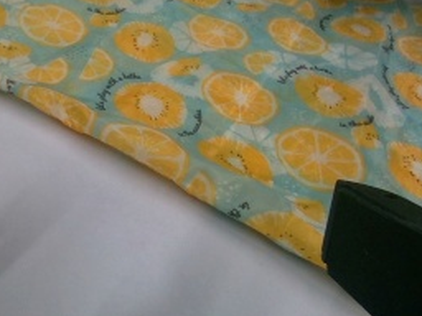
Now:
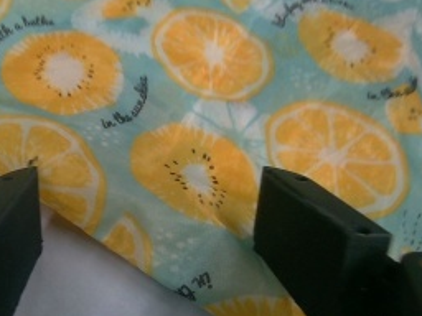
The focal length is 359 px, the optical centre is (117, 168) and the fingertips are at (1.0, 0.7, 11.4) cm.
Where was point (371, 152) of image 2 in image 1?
[342, 156]
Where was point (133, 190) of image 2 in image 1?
[203, 160]
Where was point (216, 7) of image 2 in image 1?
[241, 71]
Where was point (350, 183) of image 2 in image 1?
[329, 172]
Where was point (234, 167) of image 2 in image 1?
[257, 161]
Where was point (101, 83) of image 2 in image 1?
[173, 113]
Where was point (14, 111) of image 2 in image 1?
[129, 123]
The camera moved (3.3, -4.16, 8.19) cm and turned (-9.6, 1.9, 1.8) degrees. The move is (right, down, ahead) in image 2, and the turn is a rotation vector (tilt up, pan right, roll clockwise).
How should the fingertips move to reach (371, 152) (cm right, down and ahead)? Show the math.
Match in image 1: (342, 156)
Lens distortion: small
Corrected for the turn = (342, 156) rotated by (9.6, -1.9, -1.8) degrees = (329, 89)
Parallax in y = 89 − 152 = -63 px
Pixels from centre = 89 − 168 = -79 px
Depth = (focal length × move down − pixels from centre × move ahead) / parallax = (359 × (-4.16) − (-79) × 8.19) / (-63) = (-1493.44 − (-647.01)) / (-63) = -846.43 / (-63) = 13.4 cm
Right of the camera = (x − centre x) × depth / focal length = (371 − 117) × 13.4 / 359 = 9.5 cm
Down from the camera = (y − centre y) × depth / focal length = (152 − 168) × 13.4 / 359 = -0.6 cm
Offset = (right, down, depth) − fingertips = (9.5, -0.6, 13.4) − (1.0, 0.7, 11.4) = (8.5, -1.3, 2.0) cm
Between the fingers? no
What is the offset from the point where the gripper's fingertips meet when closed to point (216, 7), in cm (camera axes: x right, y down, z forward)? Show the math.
Match in image 1: (241, 71)
Lens distortion: small
Corrected for the turn = (241, 71) rotated by (9.6, -1.9, -1.8) degrees = (231, 0)
Parallax in x = 231 − 216 = 15 px
Pixels from centre = 231 − 117 = 114 px
Depth = (focal length × move right − pixels from centre × move ahead) / parallax = (359 × 3.3 − 114 × 8.19) / 15 = (1184.7 − 933.66) / 15 = 251.04 / 15 = 16.7 cm
Right of the camera = (x − centre x) × depth / focal length = (216 − 117) × 16.7 / 359 = 4.6 cm
Down from the camera = (y − centre y) × depth / focal length = (7 − 168) × 16.7 / 359 = -7.5 cm
Offset = (right, down, depth) − fingertips = (4.6, -7.5, 16.7) − (1.0, 0.7, 11.4) = (3.6, -8.2, 5.3) cm
Between the fingers? no
